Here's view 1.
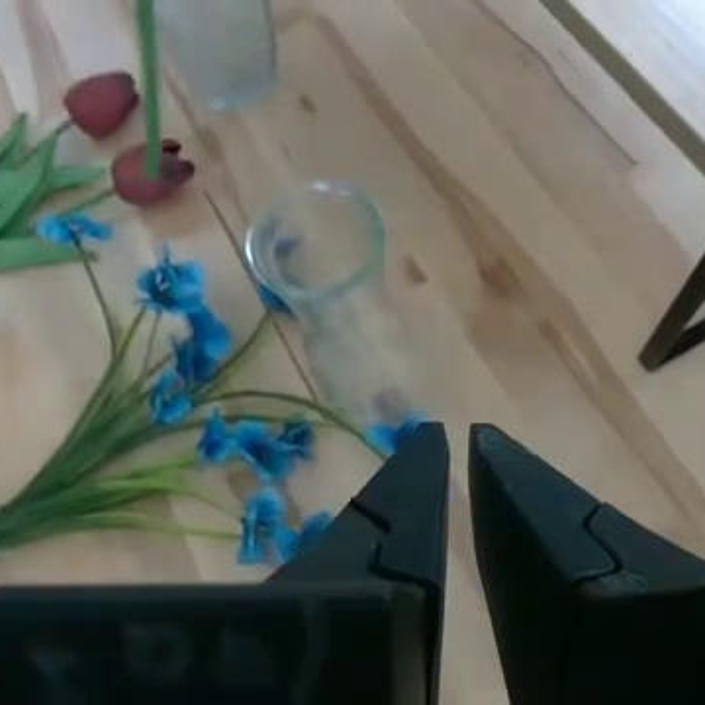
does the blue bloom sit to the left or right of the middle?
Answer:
left
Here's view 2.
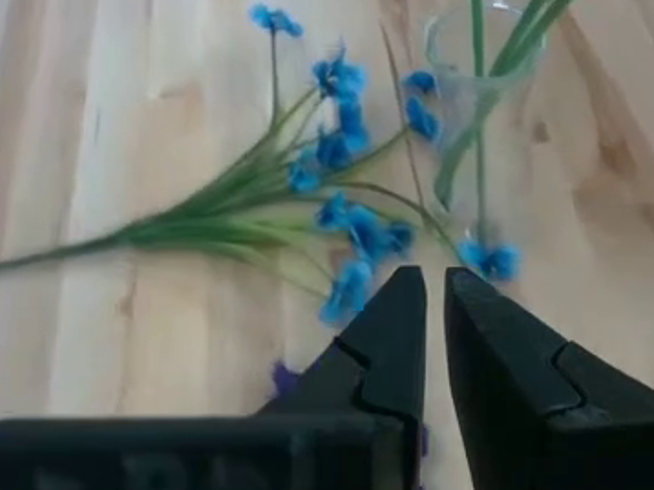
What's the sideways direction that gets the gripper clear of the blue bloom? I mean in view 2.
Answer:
left
